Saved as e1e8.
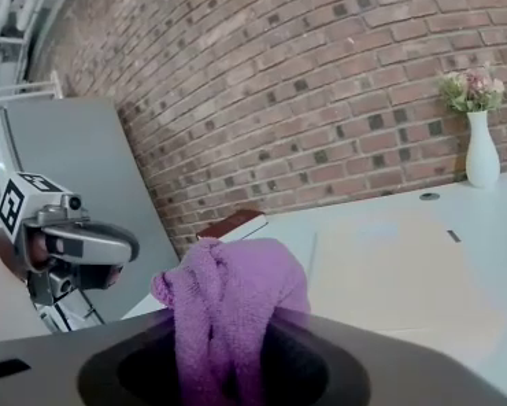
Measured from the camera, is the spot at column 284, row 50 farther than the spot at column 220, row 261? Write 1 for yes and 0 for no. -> 1
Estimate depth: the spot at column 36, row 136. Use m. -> 0.502
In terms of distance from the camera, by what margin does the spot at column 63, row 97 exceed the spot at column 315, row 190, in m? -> 0.335
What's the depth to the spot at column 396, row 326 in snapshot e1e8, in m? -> 0.246
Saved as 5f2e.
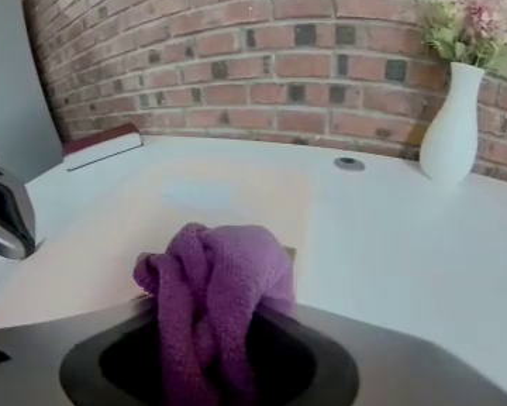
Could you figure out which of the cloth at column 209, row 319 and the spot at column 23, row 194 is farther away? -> spot at column 23, row 194
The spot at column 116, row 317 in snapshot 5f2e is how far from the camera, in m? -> 0.067
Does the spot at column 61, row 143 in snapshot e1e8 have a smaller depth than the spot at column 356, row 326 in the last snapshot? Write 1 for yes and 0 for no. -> 0
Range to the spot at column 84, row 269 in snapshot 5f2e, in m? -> 0.203
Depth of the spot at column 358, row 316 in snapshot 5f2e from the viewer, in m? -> 0.178
